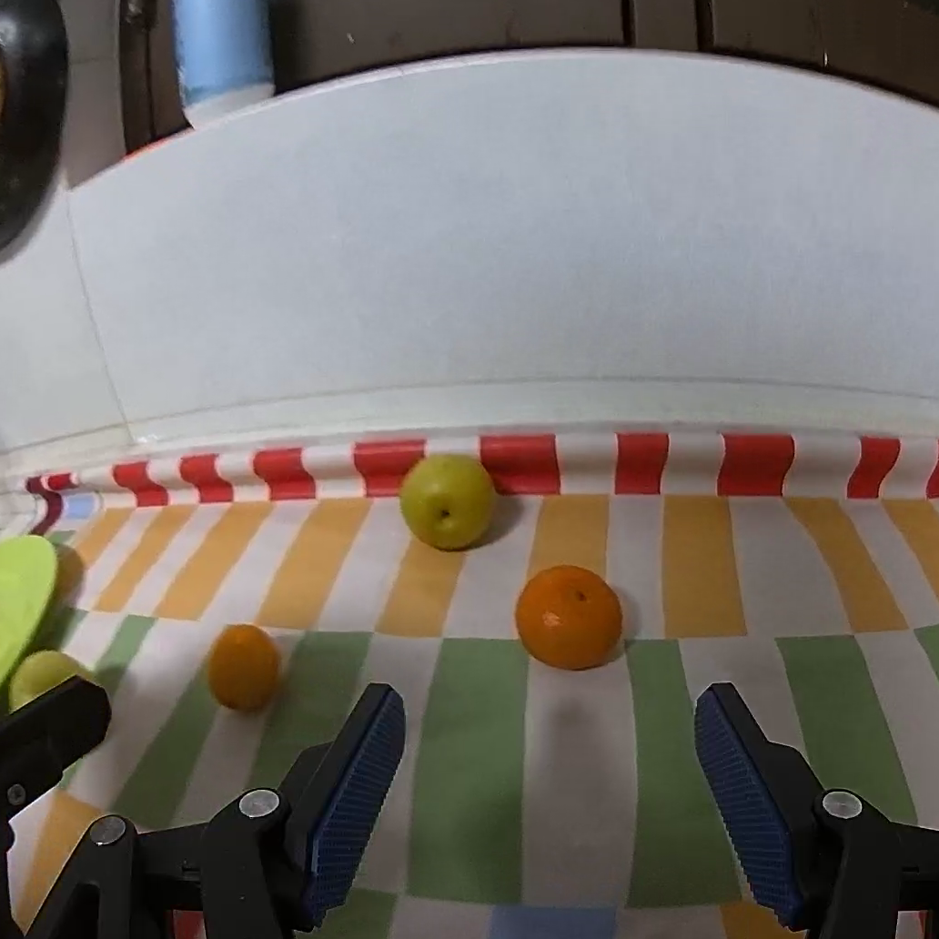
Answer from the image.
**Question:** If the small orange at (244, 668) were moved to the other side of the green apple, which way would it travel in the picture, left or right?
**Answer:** right

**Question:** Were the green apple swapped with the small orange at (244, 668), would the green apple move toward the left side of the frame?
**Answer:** yes

